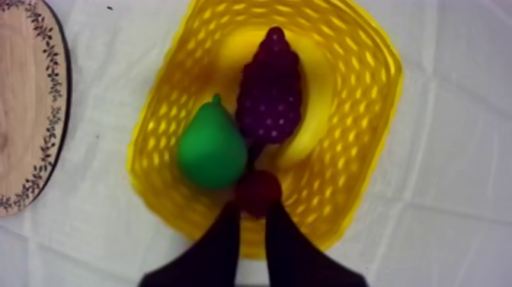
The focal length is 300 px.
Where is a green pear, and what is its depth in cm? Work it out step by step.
Location: (212, 149)
Edges: (192, 119), (230, 186)
Apparent size = √((230 − 192)² + (186 − 119)²) = 77 px
Physical size ≈ 6.7 cm
Distance from the camera = focal length × physical size / apparent size = 300 × 6.7 / 77 = 26.1 cm
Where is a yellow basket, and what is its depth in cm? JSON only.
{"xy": [350, 68], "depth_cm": 27.6}
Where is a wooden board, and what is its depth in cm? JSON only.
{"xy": [34, 55], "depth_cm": 25.9}
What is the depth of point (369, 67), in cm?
25.3
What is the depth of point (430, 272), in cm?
35.0
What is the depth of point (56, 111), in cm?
26.4
